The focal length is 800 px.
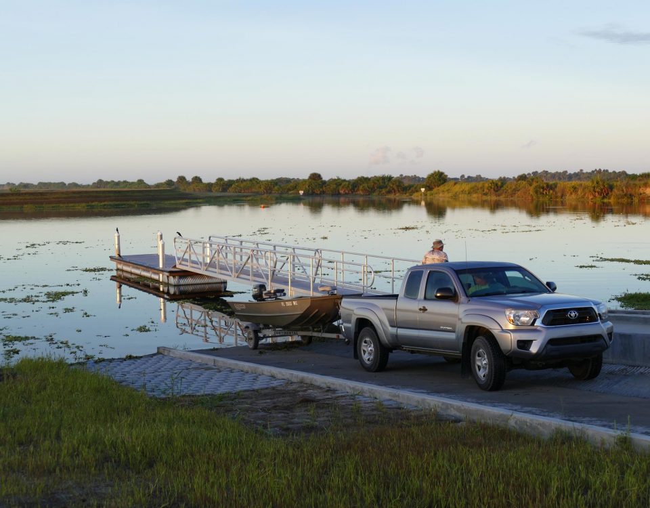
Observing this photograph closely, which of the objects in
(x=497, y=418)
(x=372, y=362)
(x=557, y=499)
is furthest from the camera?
(x=372, y=362)

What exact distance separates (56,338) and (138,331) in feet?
8.00

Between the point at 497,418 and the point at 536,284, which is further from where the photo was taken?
the point at 536,284

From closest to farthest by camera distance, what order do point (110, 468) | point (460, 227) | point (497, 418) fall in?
point (110, 468) < point (497, 418) < point (460, 227)

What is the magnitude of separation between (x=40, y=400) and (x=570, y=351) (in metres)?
7.24

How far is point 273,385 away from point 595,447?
5720mm

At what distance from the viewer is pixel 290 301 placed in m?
18.2

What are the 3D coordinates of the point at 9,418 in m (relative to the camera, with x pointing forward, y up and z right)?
(9.55, -1.97, -3.77)

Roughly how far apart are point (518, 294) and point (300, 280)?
16.3 meters

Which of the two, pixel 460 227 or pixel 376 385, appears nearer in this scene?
pixel 376 385

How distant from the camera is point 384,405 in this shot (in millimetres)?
10078

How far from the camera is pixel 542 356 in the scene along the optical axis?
35.0ft

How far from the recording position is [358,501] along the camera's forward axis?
6.00 m

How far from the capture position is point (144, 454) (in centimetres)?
760

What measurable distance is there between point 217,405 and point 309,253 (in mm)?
35085

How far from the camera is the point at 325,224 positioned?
237 feet

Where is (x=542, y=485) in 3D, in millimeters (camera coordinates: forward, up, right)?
(6207, -1804, 1688)

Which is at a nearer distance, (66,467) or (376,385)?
(66,467)

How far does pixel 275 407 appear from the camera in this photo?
10.3 metres

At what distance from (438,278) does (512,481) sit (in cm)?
653

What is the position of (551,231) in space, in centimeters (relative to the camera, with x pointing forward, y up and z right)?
(5869, 162, 1666)

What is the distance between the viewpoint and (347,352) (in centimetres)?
1734

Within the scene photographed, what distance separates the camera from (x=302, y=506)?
5.95 metres
